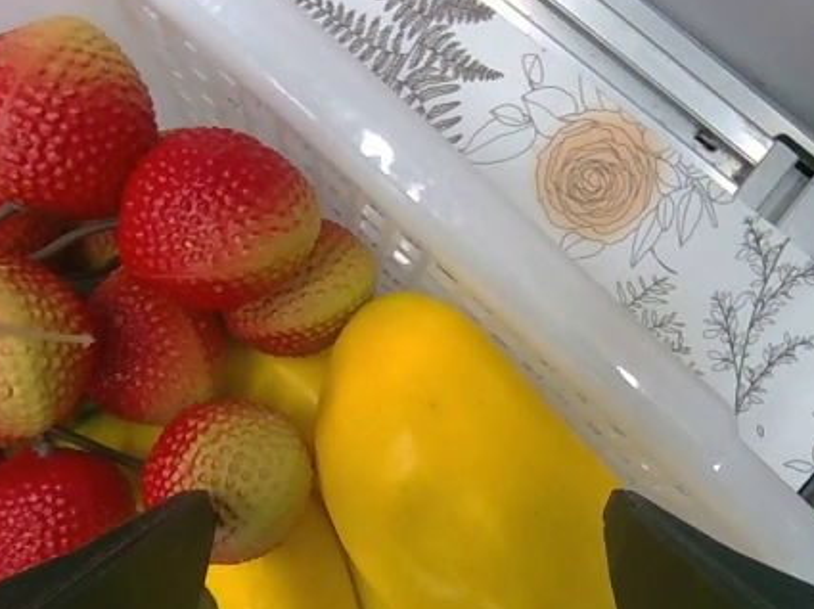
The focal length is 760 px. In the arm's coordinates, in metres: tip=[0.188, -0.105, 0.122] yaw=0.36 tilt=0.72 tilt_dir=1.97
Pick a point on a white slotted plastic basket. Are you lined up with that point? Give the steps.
White slotted plastic basket: pixel (226, 50)
Going straight down, the gripper lands at: (407, 496)
Offset right in the image ≈ -0.034 m
Offset up in the image ≈ 0.088 m
Image right, in the arm's axes = (cos(yaw), sin(yaw)) = (cos(0.36), sin(0.36)) = (0.936, 0.352)
Image up, in the arm's axes = (-sin(yaw), cos(yaw)) = (-0.352, 0.936)
Move = offset right * image right + offset up * image up = -0.034 * (0.936, 0.352) + 0.088 * (-0.352, 0.936) = (-0.063, 0.070) m
New position = tip + move = (0.188, -0.105) + (-0.063, 0.070) = (0.125, -0.035) m
Distance to move = sqrt((-0.063)^2 + 0.070^2) = 0.094 m
Lined up (within 0.02 m)? 0.094 >= 0.02, so no
